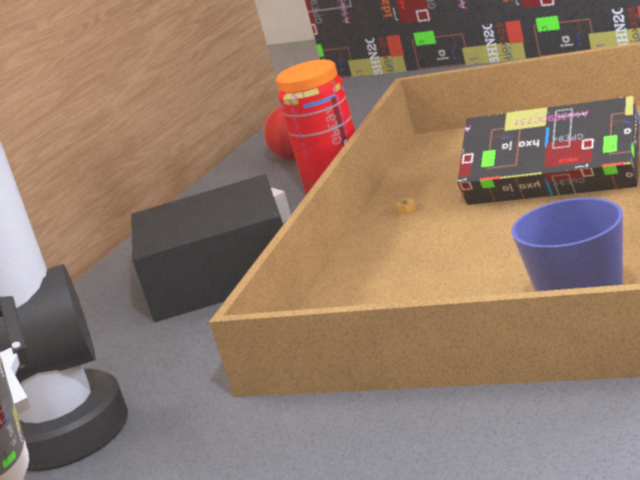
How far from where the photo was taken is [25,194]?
150.2 cm

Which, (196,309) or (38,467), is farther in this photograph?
(196,309)

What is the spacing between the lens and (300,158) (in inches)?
57.33

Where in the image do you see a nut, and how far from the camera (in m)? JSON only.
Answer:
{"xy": [405, 206], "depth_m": 1.366}

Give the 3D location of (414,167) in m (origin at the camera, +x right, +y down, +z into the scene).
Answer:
(0.110, -0.084, 1.492)

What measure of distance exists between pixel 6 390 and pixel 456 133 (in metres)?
0.97

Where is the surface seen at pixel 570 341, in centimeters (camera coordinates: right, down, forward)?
(19.1, 7.7, 97.8)

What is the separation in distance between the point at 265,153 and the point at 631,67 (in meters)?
0.49

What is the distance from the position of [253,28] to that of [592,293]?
1088mm

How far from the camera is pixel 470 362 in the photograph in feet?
3.33

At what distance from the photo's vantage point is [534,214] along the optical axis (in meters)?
1.08

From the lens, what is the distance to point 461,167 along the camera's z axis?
1.34 meters

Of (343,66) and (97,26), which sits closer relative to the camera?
(97,26)

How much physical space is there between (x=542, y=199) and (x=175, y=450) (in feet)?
1.59

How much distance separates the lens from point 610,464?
0.88m

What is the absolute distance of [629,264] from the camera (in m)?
1.14

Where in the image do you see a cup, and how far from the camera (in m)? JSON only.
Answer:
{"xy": [575, 258], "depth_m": 1.010}

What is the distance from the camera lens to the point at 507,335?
99.3cm
